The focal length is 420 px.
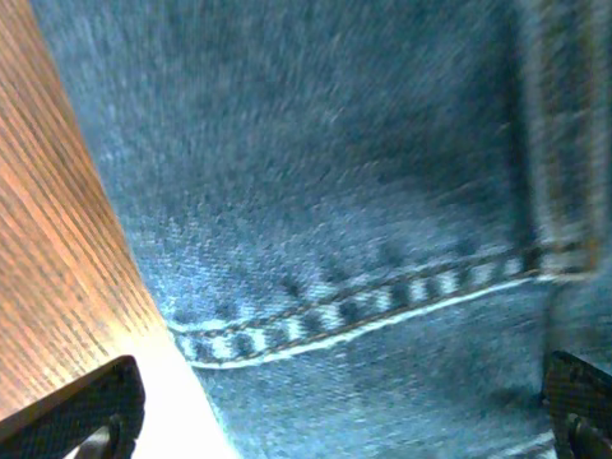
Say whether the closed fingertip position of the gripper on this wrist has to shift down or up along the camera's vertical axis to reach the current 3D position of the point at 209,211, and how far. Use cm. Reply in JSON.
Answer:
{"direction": "up", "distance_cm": 3.8}

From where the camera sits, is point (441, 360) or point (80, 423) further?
point (441, 360)

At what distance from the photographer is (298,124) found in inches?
3.84

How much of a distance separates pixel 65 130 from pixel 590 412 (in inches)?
4.99

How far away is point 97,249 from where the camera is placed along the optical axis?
11.1cm

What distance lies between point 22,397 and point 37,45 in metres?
0.091

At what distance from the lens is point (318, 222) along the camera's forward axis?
105 mm

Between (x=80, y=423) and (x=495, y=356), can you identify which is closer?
(x=80, y=423)

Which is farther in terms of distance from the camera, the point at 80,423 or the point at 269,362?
the point at 269,362

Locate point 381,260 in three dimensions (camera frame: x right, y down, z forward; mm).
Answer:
(20, 8, 109)

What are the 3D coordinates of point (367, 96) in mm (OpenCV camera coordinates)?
(15, -32, 97)

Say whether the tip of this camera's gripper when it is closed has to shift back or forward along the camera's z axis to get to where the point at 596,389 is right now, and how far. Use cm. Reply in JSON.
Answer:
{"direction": "back", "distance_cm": 2.4}

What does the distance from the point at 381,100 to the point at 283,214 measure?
0.120ft

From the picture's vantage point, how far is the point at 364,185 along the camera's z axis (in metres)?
0.104

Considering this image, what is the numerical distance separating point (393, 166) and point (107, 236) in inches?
2.95

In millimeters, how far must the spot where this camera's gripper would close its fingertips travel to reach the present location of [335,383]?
23

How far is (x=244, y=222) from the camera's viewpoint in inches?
4.08

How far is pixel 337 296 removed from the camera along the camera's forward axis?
109mm

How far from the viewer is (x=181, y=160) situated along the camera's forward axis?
98mm

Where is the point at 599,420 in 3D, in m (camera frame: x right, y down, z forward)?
(0.054, 0.035, 0.070)

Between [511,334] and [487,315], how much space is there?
0.011m

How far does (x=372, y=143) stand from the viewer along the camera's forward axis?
0.101 metres

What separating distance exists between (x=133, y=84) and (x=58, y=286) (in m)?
0.056

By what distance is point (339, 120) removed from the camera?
0.323 feet

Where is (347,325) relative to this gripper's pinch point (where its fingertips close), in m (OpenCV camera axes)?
(0.003, -0.008, 0.016)
